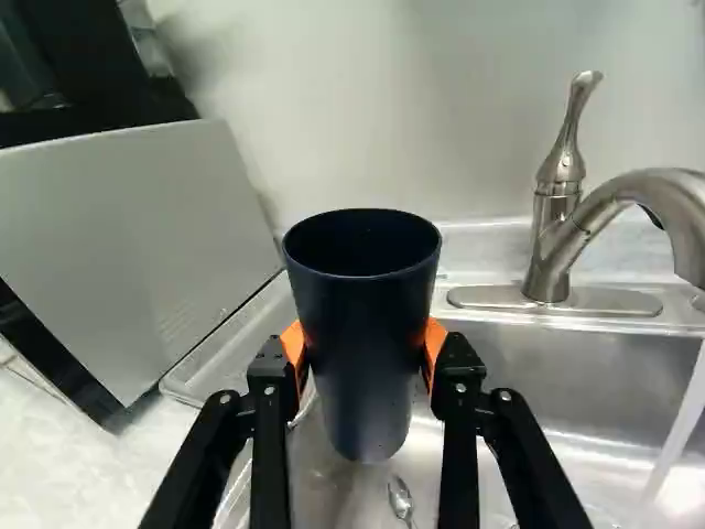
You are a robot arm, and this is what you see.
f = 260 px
How far off is the spot at pixel column 230, row 181 from whoever took this picture? Round it.
Answer: 18 inches.
Quick check: how far is the spot at pixel column 112, row 429 from the spot at pixel column 230, row 181? Round it.
Answer: 15 inches.
does the spot at pixel column 112, row 429 exceed 30 inches in distance from the camera
(yes/no)
Answer: No.
which is deeper the spot at pixel column 314, row 108 or the spot at pixel column 180, row 386
Answer: The spot at pixel column 314, row 108.
Work out how far the spot at pixel column 252, row 423 is from the camera's viewpoint. Round it.
Answer: 5 inches.
